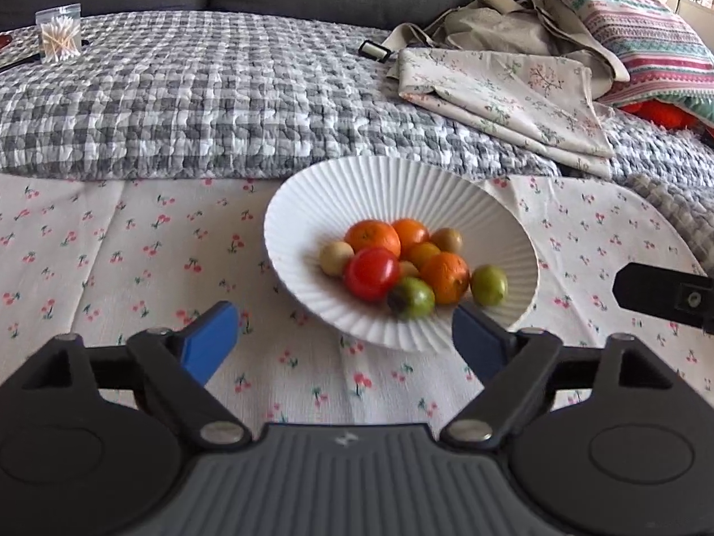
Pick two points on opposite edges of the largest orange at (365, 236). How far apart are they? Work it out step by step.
Physical size ~ 4.1 cm
Edges: (345, 234), (400, 241)
Size in pixels = sqrt((400 - 345)**2 + (241 - 234)**2) = 55 px
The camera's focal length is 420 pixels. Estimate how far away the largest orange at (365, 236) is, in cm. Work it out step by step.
Depth = focal length * physical size / size in pixels = 420 * 4.1 / 55 = 31.3 cm
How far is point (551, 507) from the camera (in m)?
0.041
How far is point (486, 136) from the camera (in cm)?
47.8
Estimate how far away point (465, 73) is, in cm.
59.5
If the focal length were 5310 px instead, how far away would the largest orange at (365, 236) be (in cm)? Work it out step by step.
Depth = focal length * physical size / size in pixels = 5310 * 4.1 / 55 = 395.8 cm
